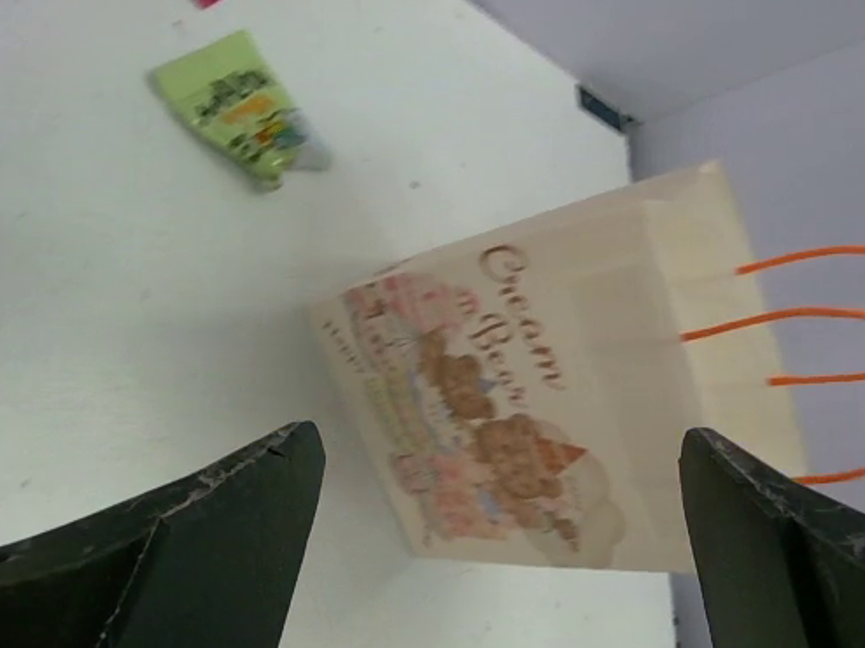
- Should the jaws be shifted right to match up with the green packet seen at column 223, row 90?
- no
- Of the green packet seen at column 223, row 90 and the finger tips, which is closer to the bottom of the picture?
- The finger tips.
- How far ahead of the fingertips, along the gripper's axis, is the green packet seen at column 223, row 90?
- Approximately 34.0 cm.
